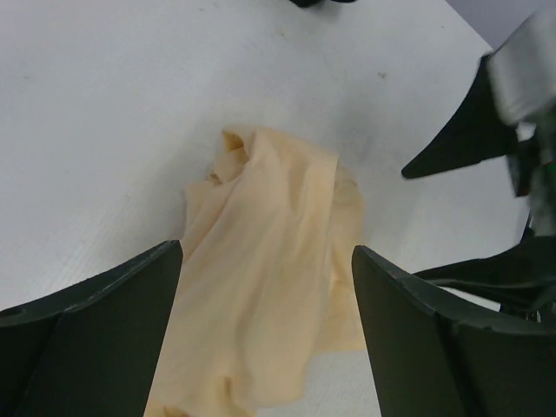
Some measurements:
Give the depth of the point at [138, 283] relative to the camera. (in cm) 10.7cm.
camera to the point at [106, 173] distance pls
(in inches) 12.1in.
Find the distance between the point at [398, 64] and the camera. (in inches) 17.6in.
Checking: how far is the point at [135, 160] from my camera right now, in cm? 31.7cm.
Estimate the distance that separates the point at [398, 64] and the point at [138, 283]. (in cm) 45.2cm.
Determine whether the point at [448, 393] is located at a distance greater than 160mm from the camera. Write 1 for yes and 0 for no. 0
